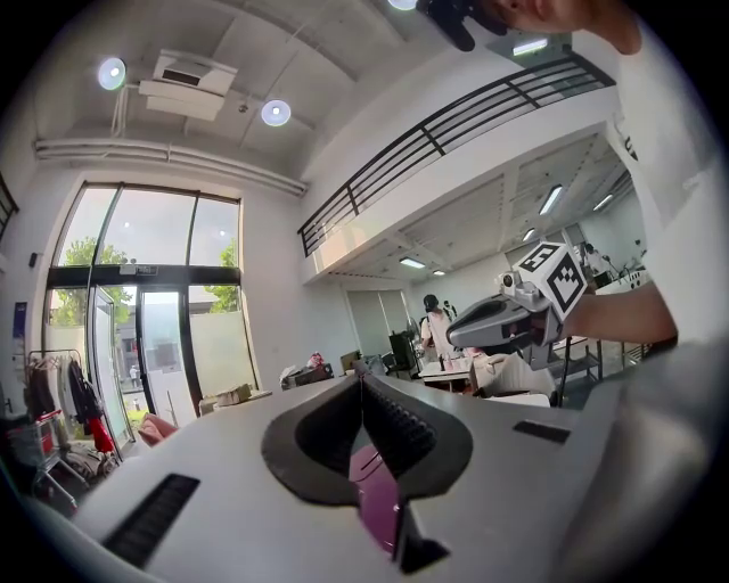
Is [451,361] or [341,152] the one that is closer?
[451,361]

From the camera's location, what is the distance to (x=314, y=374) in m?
2.113

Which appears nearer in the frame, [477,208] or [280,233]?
[477,208]

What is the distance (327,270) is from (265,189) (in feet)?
8.679

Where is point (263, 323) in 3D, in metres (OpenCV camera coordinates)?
(-1.616, 0.554, 2.679)

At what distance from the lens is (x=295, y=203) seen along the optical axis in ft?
13.149

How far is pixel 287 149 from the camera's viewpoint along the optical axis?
11.492 feet

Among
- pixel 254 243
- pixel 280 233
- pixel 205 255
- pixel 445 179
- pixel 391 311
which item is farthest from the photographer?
pixel 391 311

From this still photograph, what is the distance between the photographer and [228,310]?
2511 mm

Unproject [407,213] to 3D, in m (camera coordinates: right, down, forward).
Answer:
(0.609, -0.988, 2.024)

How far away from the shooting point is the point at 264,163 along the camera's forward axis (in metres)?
3.408

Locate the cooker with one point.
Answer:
(375, 501)

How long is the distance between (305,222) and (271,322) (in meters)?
2.250

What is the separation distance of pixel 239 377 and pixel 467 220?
195.15 inches

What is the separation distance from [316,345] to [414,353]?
2725 millimetres

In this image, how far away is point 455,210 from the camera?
8.257ft

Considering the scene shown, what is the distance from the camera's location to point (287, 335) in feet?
9.570

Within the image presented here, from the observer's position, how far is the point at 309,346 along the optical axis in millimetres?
3144
